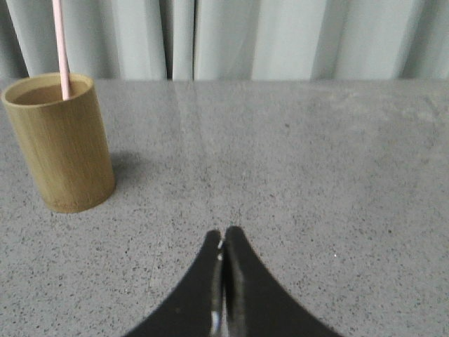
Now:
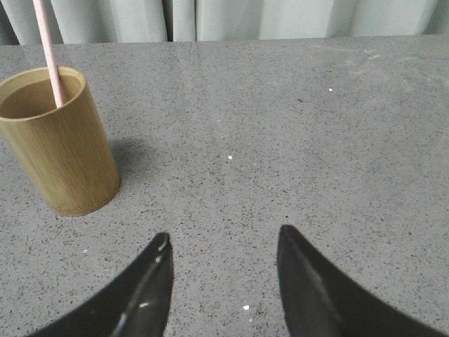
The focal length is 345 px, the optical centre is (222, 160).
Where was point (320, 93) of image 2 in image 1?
[305, 120]
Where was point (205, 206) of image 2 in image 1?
[195, 206]
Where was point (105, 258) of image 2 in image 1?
[96, 248]
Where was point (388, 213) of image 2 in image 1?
[369, 215]
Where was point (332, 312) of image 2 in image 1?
on the gripper
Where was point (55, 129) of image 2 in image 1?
[62, 117]
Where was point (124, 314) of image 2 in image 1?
on the gripper
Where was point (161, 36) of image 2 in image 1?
[161, 75]
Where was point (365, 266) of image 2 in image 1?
[347, 257]
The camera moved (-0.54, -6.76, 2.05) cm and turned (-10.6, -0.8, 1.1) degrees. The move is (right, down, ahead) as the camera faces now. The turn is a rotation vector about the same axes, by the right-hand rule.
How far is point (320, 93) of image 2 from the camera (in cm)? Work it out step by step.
In image 1: (305, 120)
Lens distortion: small
With the camera's turn undone = (305, 120) rotated by (10.6, 0.8, -1.1) degrees = (312, 51)
Shift in y = 51 - 93 = -42 px
Pixels from centre = 51 - 160 = -109 px
Depth = (focal length × move down - pixels from centre × move ahead) / shift = (345 × (-6.76) - (-109) × 2.05) / (-42) = (-2332.2 - (-223.45)) / (-42) = -2108.75 / (-42) = 50.2 cm
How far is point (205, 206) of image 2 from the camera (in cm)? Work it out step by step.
In image 1: (195, 206)
Lens distortion: small
With the camera's turn undone = (195, 206) rotated by (10.6, 0.8, -1.1) degrees = (200, 142)
Shift in y = 142 - 206 = -64 px
Pixels from centre = 142 - 160 = -18 px
Depth = (focal length × move down - pixels from centre × move ahead) / shift = (345 × (-6.76) - (-18) × 2.05) / (-64) = (-2332.2 - (-36.9)) / (-64) = -2295.3 / (-64) = 35.9 cm
